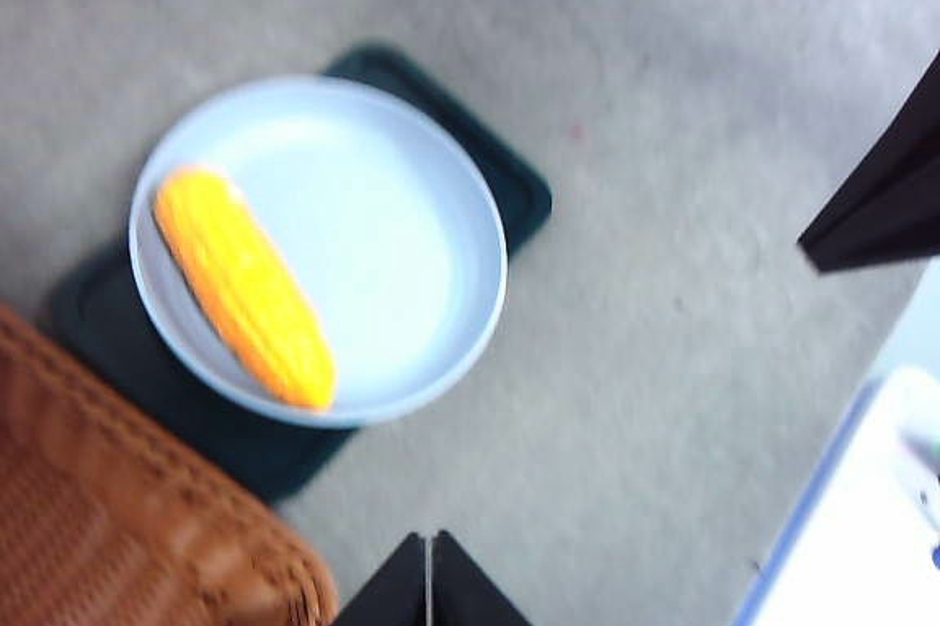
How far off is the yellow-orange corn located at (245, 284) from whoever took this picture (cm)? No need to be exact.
38 cm
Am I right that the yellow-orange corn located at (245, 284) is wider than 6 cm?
no
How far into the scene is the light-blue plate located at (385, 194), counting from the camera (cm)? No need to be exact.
46 cm
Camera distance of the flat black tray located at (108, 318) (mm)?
392 mm
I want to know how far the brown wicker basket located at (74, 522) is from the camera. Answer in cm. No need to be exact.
35 cm
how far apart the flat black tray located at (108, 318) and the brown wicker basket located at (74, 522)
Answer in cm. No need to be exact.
11 cm
